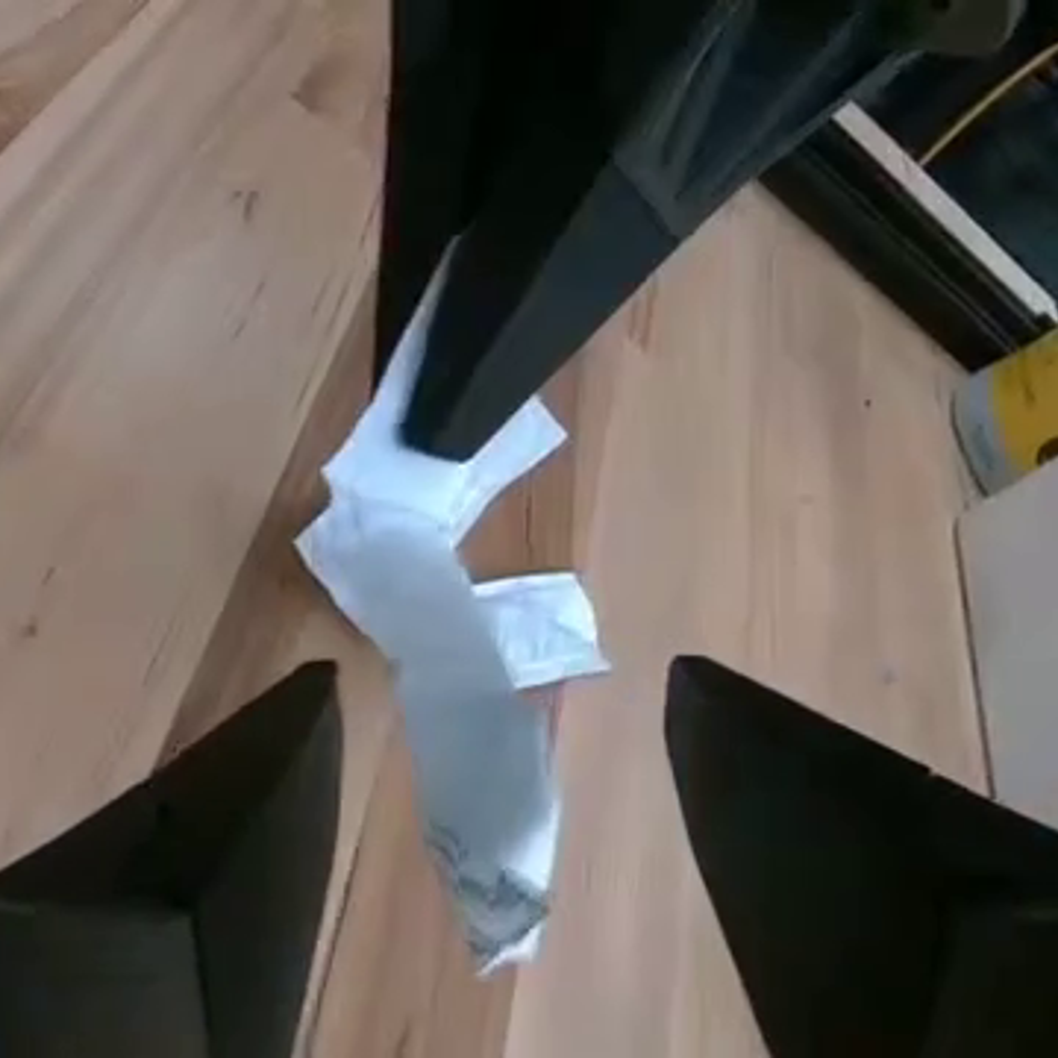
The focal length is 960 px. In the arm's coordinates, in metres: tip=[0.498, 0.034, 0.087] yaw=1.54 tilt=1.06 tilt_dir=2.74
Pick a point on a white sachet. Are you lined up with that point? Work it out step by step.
White sachet: pixel (418, 498)
Going straight down, the gripper lands at: (524, 692)
Error right in the image ≈ -0.016 m
Error up in the image ≈ 0.021 m
Image right, in the arm's axes = (cos(yaw), sin(yaw)) = (cos(1.54), sin(1.54)) = (0.031, 1.000)
Image up, in the arm's axes = (-sin(yaw), cos(yaw)) = (-1.000, 0.031)
Move = error right × image right + error up × image up = -0.016 × (0.031, 1.000) + 0.021 × (-1.000, 0.031) = (-0.021, -0.015) m
New position = tip + move = (0.498, 0.034) + (-0.021, -0.015) = (0.477, 0.019) m
Distance to move = √((-0.021)² + (-0.015)²) = 0.026 m
Lined up (within 0.02 m)? 0.026 ≥ 0.02, so no
